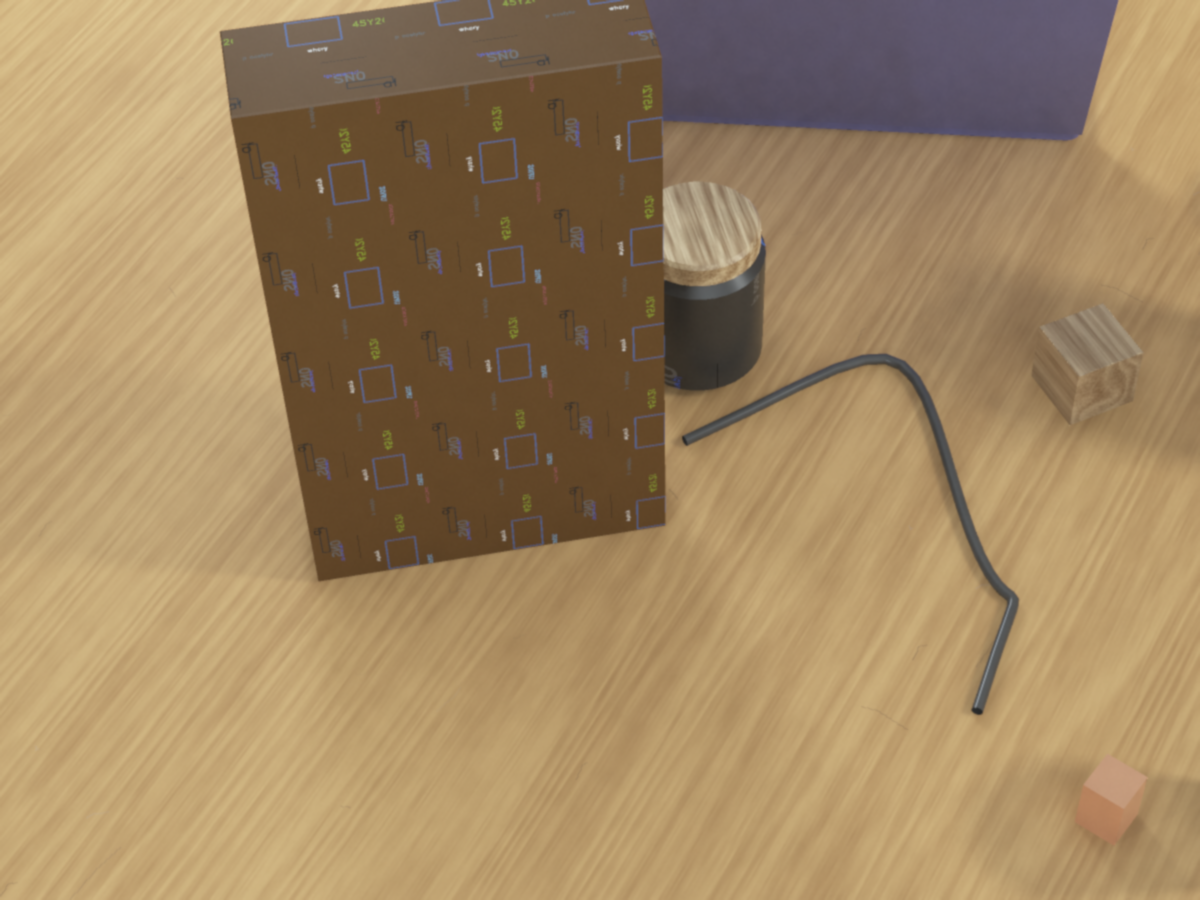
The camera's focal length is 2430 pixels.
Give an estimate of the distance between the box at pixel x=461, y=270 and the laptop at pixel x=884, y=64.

38 cm

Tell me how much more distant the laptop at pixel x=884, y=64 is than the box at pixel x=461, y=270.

28 cm

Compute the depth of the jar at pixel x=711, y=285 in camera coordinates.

124 cm

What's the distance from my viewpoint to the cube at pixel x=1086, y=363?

125 cm

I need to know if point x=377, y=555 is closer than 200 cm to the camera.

yes

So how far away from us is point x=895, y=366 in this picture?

130 cm

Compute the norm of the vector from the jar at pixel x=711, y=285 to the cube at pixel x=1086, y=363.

20 cm

